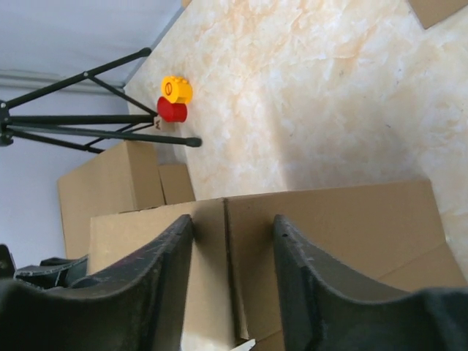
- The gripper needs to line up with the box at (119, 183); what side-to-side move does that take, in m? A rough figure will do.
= 0.21 to the left
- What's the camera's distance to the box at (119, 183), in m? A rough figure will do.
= 0.55
